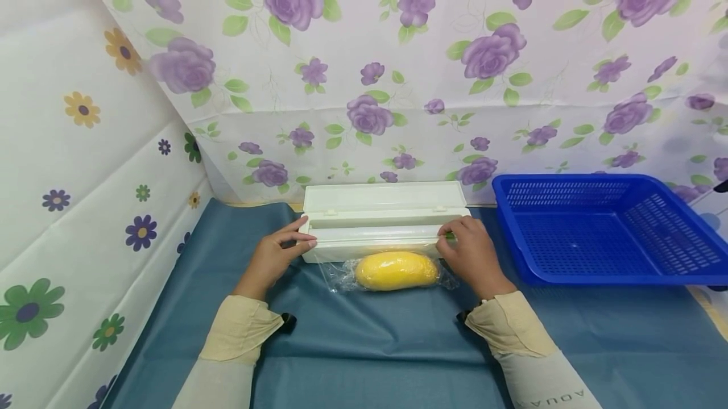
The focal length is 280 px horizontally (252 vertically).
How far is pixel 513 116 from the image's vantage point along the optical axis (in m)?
0.50

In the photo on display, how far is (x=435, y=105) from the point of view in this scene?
1.547 ft

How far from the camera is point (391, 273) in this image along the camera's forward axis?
48.0 centimetres

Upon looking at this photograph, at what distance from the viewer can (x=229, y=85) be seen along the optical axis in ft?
1.44

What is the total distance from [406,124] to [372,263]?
284 mm

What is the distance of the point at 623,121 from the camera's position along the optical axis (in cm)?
49.8

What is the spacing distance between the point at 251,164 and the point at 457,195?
16.99 inches

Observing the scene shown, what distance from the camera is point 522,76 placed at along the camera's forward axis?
0.44 m

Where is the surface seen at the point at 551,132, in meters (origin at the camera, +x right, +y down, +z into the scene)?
(0.342, -0.150, 0.515)

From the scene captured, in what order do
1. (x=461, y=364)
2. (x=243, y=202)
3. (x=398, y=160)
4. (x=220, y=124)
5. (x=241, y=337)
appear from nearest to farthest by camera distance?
(x=241, y=337) < (x=461, y=364) < (x=220, y=124) < (x=398, y=160) < (x=243, y=202)

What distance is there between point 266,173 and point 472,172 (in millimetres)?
448

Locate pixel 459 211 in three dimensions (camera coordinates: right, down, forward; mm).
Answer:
(190, 13, 569)

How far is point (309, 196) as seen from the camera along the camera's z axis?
0.58 meters

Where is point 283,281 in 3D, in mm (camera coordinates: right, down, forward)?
(-159, 161, 534)

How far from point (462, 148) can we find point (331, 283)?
38.5 centimetres

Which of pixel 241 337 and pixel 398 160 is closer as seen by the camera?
pixel 241 337

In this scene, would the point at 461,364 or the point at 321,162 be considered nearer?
the point at 461,364

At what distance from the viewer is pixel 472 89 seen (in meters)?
0.45

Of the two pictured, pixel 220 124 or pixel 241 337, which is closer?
pixel 241 337

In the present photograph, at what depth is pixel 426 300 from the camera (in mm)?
519

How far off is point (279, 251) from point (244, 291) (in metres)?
0.08

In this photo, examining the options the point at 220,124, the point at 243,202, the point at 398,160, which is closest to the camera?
the point at 220,124

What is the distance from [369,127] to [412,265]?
0.29m
